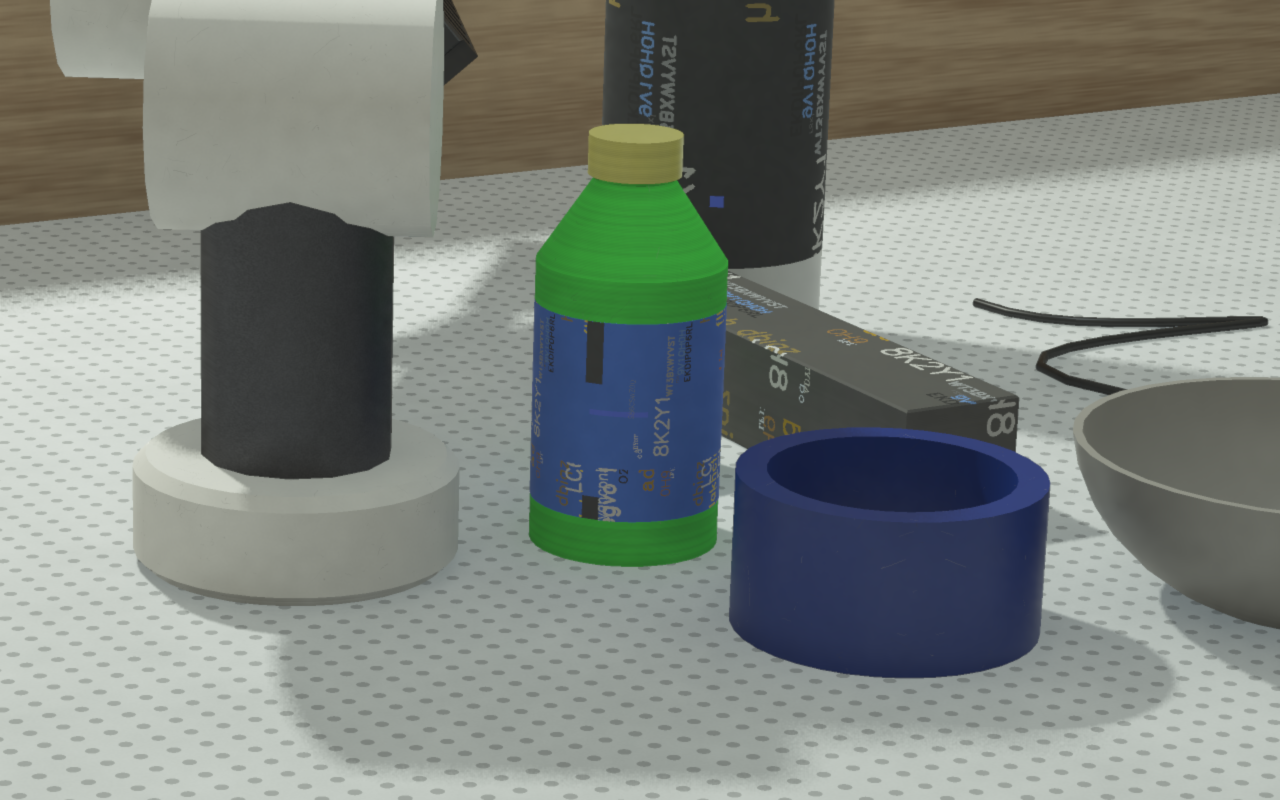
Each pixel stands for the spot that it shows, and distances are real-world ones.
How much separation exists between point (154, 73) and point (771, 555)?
231mm

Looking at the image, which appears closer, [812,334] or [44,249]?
[812,334]

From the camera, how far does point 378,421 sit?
1057 millimetres

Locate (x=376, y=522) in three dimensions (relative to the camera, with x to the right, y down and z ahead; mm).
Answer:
(-80, 37, 1035)

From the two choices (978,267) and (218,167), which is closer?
(218,167)

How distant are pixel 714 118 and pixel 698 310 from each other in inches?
8.94

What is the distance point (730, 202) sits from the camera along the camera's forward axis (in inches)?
50.81

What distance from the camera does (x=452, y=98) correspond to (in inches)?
63.19

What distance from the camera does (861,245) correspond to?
151.3 centimetres

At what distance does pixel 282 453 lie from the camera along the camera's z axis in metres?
1.042

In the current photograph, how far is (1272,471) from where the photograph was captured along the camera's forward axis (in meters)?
1.129

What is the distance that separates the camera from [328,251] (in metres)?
1.027

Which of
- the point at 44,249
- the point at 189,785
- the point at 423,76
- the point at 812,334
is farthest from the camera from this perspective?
the point at 44,249

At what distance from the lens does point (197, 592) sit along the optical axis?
1.043 meters

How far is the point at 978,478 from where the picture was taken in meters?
1.054

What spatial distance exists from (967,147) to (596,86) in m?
0.203

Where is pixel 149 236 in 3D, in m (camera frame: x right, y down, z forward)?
(-0.214, -0.071, 1.485)

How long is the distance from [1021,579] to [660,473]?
0.429 feet

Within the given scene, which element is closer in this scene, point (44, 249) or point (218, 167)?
point (218, 167)

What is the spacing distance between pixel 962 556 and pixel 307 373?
0.207 meters

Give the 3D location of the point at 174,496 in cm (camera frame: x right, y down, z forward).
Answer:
(-14.2, 2.9, 103.7)

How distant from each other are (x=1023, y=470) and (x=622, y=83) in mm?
323

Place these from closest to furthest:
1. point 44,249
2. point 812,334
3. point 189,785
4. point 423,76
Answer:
point 189,785 → point 423,76 → point 812,334 → point 44,249
